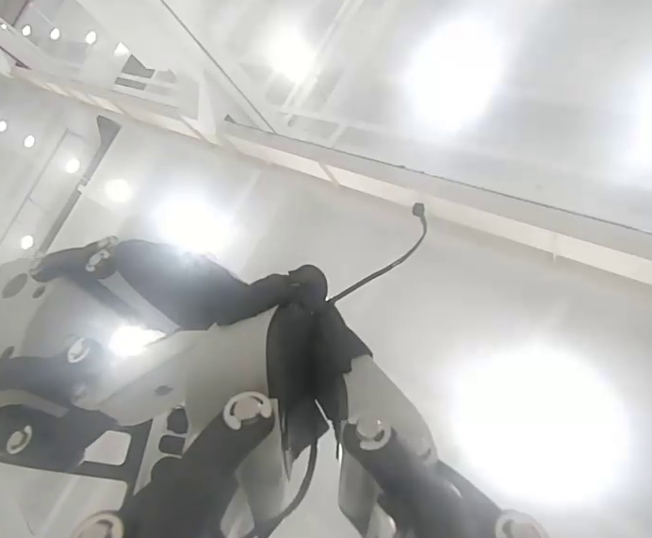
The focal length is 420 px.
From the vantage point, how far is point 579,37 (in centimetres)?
389.3

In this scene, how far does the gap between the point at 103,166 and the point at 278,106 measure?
293.5cm

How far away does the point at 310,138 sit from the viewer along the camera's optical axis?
199.81 inches

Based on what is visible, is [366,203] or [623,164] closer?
[623,164]

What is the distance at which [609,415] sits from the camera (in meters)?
3.88

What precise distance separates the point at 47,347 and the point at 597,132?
172.95 inches

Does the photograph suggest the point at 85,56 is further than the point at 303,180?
Yes

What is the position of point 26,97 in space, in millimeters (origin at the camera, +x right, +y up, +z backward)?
(-4498, 2486, -6604)

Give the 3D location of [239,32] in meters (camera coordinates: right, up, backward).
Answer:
(-1.129, 2.971, -5.863)

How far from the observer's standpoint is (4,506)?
507.5 centimetres

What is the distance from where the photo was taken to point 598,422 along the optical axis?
3898mm

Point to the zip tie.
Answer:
(388, 262)

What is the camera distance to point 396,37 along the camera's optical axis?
185.13 inches

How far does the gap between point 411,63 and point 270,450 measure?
498.7 centimetres

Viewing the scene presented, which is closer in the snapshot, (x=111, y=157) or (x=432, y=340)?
(x=432, y=340)

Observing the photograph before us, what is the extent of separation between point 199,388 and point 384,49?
5.19 meters

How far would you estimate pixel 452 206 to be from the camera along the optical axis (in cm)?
402.2

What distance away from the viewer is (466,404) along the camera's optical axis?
4.10 m
